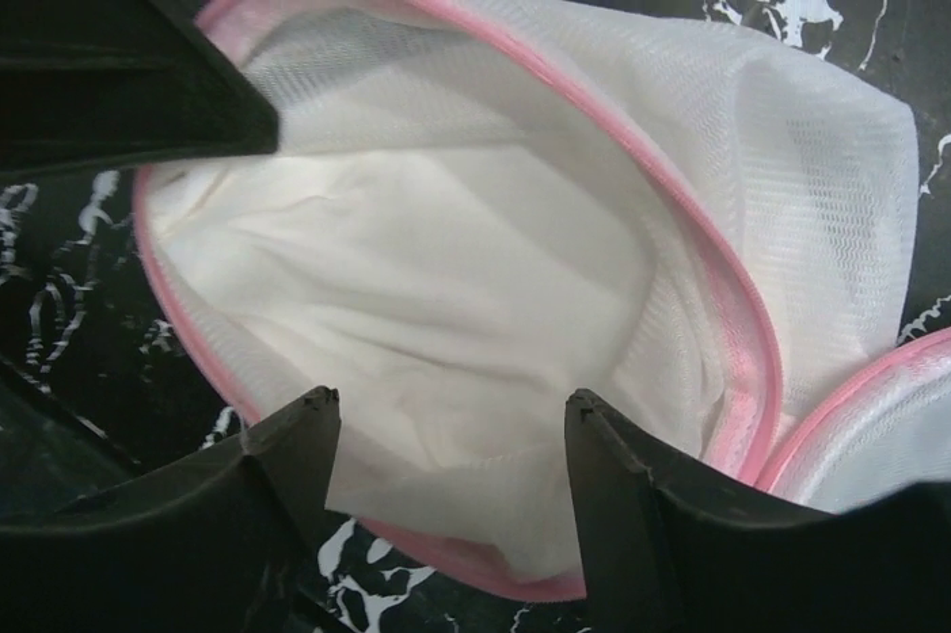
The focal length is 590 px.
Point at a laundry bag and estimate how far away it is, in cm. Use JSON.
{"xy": [579, 197], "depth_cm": 17.4}
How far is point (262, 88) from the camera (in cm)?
16.7
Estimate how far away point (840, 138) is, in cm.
16.7
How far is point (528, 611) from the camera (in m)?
0.22
